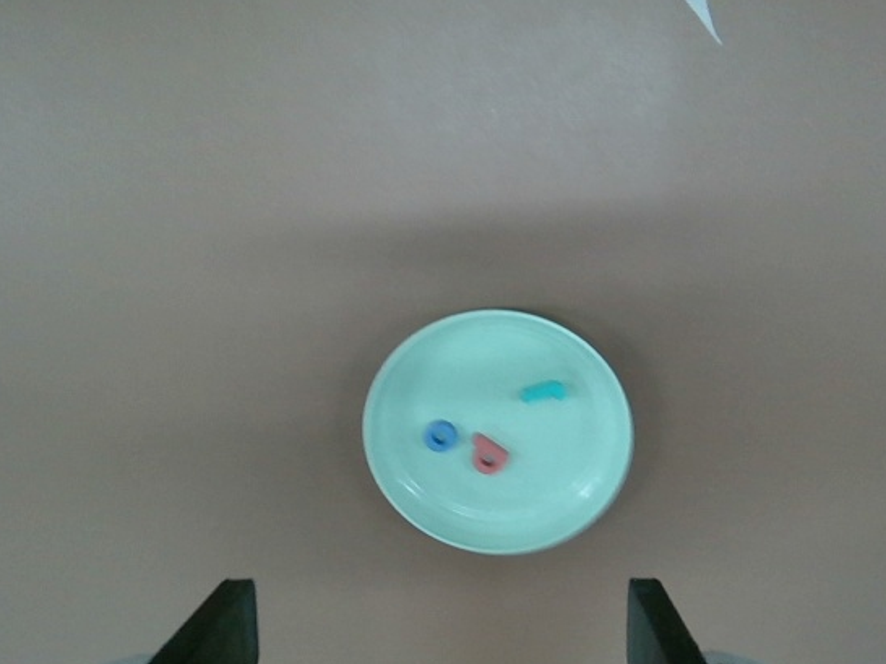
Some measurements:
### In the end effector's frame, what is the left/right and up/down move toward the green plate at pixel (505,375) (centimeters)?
Right: 2.6 cm, then up: 1.9 cm

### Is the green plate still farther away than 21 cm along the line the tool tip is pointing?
Yes

